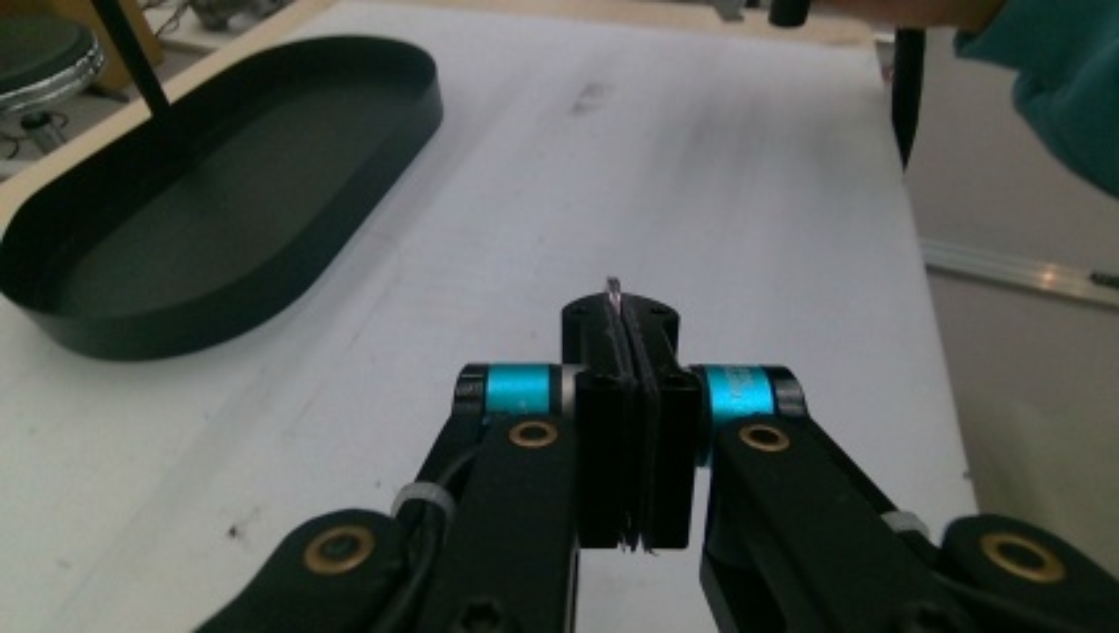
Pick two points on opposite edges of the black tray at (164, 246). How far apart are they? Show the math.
True size ≈ 27.6 cm
Opposite edges: (40, 326), (434, 74)
Size in pixels = √((434 − 40)² + (326 − 74)²) = 468 px
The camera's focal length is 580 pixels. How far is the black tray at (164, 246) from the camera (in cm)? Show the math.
Distance from the camera = focal length × true size / size in pixels = 580 × 27.6 / 468 = 34.2 cm
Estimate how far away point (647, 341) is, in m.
0.10
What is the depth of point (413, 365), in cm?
25.8
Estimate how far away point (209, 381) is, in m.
0.25
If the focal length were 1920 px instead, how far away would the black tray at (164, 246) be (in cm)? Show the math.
Distance from the camera = focal length × true size / size in pixels = 1920 × 27.6 / 468 = 113.2 cm
